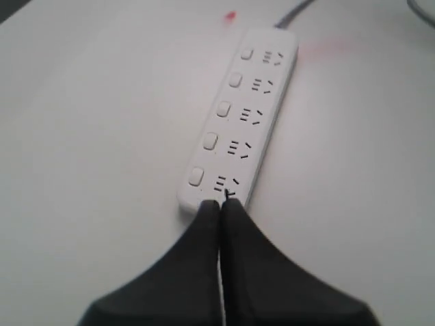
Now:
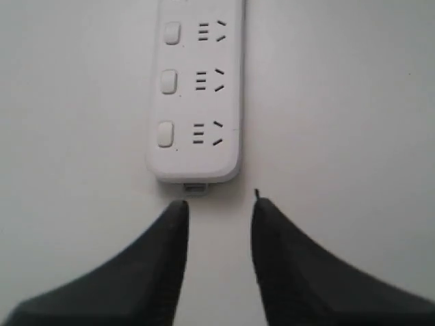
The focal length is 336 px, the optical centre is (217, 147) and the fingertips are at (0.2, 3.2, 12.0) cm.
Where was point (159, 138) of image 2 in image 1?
[190, 178]
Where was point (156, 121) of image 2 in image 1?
[192, 165]
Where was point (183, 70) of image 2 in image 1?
[223, 136]
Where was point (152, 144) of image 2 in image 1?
[184, 181]
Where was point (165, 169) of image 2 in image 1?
[189, 200]
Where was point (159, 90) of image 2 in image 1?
[201, 145]
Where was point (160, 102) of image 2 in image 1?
[199, 153]
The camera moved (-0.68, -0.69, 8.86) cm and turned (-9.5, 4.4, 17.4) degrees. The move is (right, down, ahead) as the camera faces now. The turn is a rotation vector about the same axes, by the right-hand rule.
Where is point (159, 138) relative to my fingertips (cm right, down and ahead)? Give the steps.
Match in image 1: (190, 178)
Lens distortion: small
With the camera's turn undone = (190, 178) rotated by (9.5, -4.4, -17.4) degrees = (166, 134)
Shift in x = 166 - 159 = 7 px, too small to triangulate
Depth ≈ 25.0 cm
Right of the camera = (x - centre x) × depth / focal length = (159 - 217) × 25.0 / 336 = -4.3 cm
Down from the camera = (y - centre y) × depth / focal length = (138 - 147) × 25.0 / 336 = -0.7 cm
From the fingertips = (right, down, depth) - fingertips = (-4.3, -0.7, 25.0) - (0.2, 3.2, 12.0) = (-4.5, -3.9, 13.0) cm
Between the fingers? no
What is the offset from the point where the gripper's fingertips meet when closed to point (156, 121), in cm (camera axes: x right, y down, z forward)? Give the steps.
Match in image 1: (192, 165)
Lens distortion: small
With the camera's turn undone = (192, 165) rotated by (9.5, -4.4, -17.4) degrees = (164, 121)
Shift in x = 164 - 156 = 8 px, too small to triangulate
Depth ≈ 25.6 cm
Right of the camera = (x - centre x) × depth / focal length = (156 - 217) × 25.6 / 336 = -4.6 cm
Down from the camera = (y - centre y) × depth / focal length = (121 - 147) × 25.6 / 336 = -2.0 cm
From the fingertips = (right, down, depth) - fingertips = (-4.6, -2.0, 25.6) - (0.2, 3.2, 12.0) = (-4.8, -5.2, 13.6) cm
Between the fingers? no
